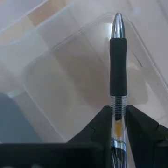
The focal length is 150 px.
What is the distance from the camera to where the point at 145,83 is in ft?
0.47

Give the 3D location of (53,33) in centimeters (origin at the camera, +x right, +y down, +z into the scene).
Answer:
(-2.7, -4.7, 14.4)

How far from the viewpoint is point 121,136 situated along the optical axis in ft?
0.32

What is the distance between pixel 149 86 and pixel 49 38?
10.6 centimetres

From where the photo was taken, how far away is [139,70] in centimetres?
14.3

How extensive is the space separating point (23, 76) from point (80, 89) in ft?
0.18

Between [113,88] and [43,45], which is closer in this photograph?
[113,88]

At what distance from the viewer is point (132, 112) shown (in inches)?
3.45

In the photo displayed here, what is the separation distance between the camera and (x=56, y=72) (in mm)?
149

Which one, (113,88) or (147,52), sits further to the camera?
(147,52)

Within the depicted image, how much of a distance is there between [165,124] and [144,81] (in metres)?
0.05

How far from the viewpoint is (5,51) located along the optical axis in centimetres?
15.0

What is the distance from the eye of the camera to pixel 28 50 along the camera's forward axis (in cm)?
14.8

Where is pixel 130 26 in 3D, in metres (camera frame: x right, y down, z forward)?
(0.043, -0.054, 0.138)

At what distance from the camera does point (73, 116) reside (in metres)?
0.15

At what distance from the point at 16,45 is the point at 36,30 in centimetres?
2.3
